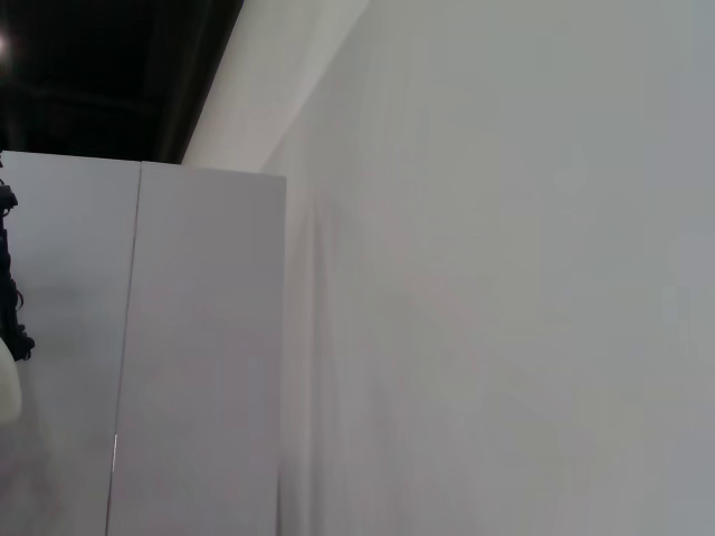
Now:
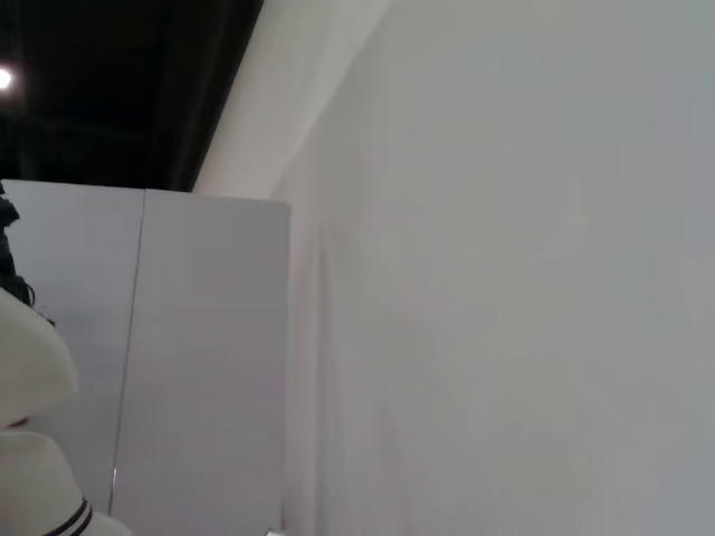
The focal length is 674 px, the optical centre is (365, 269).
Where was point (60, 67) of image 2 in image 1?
[48, 33]
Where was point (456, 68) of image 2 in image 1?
[452, 49]
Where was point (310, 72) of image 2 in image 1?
[304, 44]
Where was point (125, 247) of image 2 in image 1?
[122, 219]
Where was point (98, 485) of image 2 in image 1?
[100, 451]
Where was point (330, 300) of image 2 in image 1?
[325, 274]
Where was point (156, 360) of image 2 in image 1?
[155, 331]
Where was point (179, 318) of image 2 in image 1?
[176, 290]
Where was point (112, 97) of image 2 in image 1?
[100, 64]
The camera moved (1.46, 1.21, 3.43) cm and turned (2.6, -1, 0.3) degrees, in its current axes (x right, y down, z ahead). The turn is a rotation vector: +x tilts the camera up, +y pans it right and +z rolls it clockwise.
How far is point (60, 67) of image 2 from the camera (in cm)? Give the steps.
Match in image 1: (48, 33)
Lens distortion: small
With the camera's turn undone = (48, 33) rotated by (-2.6, 1, -0.3) degrees = (66, 70)
Parallax in x = 66 - 60 = 6 px, too small to triangulate
Depth by eye ≈ 425.2 cm
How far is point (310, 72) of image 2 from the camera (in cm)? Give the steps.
Match in image 1: (304, 44)
Lens distortion: small
With the camera's turn undone = (304, 44) rotated by (-2.6, 1, -0.3) degrees = (316, 78)
Parallax in x = 316 - 310 = 6 px, too small to triangulate
Depth by eye ≈ 199.5 cm
